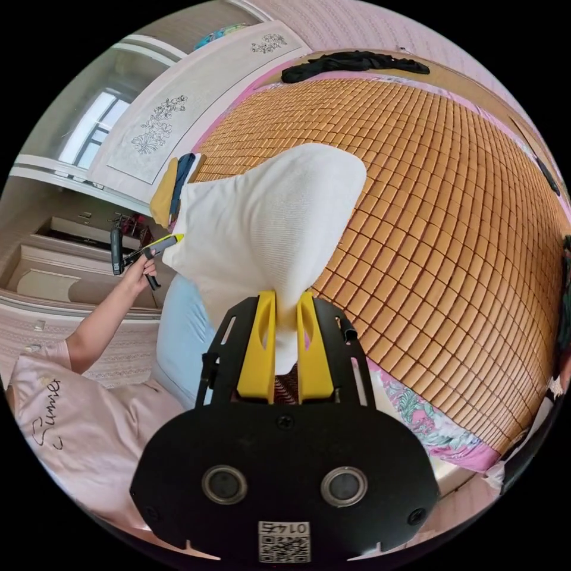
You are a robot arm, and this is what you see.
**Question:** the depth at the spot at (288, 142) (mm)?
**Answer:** About 355 mm.

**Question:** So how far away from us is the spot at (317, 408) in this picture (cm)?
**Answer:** It's about 4.7 cm away.

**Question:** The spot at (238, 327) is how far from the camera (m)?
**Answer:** Maybe 0.085 m.

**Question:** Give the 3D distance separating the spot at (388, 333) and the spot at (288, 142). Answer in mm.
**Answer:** About 525 mm.

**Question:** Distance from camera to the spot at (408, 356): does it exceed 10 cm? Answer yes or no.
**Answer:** yes

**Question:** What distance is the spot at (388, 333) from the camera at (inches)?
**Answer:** I'd estimate 8.8 in.

